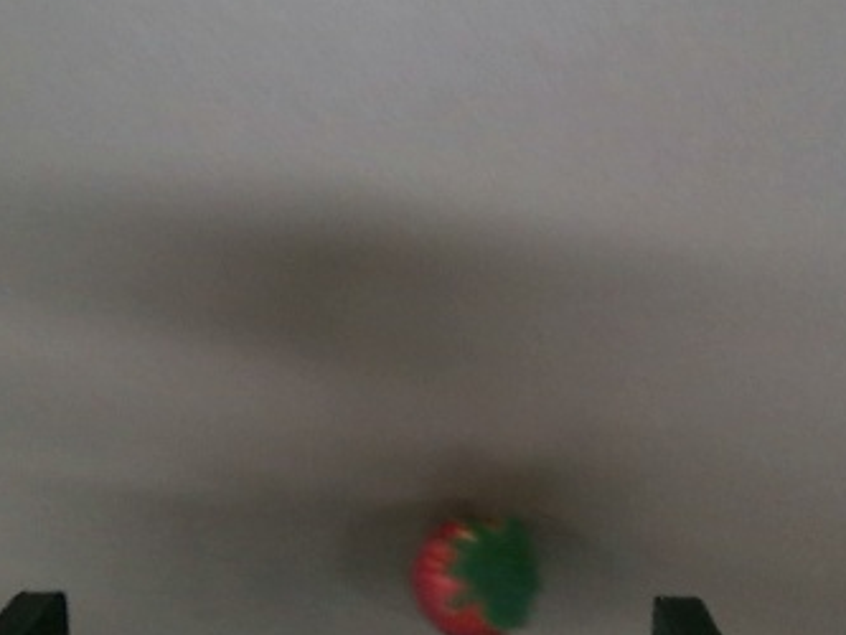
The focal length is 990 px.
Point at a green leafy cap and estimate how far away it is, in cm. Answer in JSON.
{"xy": [473, 577], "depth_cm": 23.8}
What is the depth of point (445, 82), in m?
0.239
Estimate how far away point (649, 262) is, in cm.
24.9
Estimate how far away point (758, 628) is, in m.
0.269
